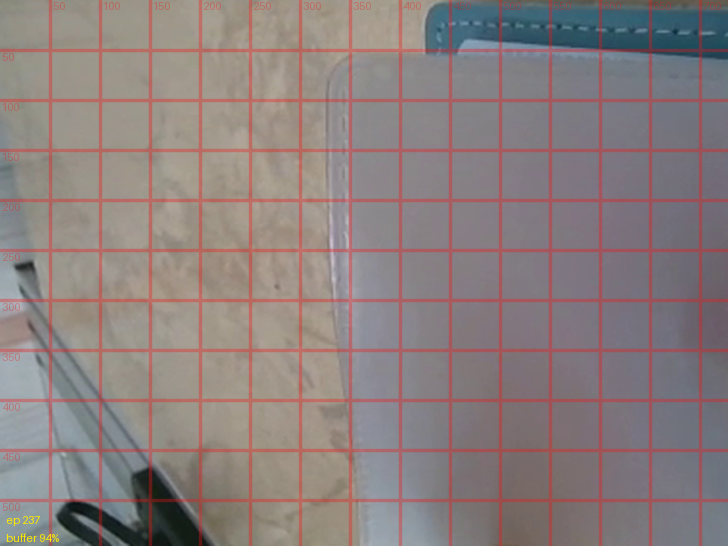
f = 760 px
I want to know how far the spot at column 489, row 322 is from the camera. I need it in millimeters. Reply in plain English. Looking through the camera, the spot at column 489, row 322 is about 98 millimetres away.
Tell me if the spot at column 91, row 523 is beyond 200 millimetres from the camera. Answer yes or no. Yes
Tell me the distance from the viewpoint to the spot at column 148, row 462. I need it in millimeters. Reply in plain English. The camera sees the spot at column 148, row 462 at a depth of 405 millimetres.
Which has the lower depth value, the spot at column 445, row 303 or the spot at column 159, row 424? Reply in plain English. Of the spot at column 445, row 303 and the spot at column 159, row 424, the one in front from the camera's view is the spot at column 445, row 303.
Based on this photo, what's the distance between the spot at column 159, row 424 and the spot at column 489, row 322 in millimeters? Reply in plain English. distance from the spot at column 159, row 424 to the spot at column 489, row 322 is roughly 294 millimetres
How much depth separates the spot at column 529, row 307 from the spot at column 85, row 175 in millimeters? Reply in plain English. The offset in depth of the spot at column 85, row 175 relative to the spot at column 529, row 307 is 246 millimetres.
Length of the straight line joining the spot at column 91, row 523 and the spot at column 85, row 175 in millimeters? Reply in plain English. A string stretched from the spot at column 91, row 523 to the spot at column 85, row 175 would measure 181 millimetres.
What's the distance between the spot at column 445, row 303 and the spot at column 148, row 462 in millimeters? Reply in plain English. The spot at column 445, row 303 and the spot at column 148, row 462 are 343 millimetres apart.
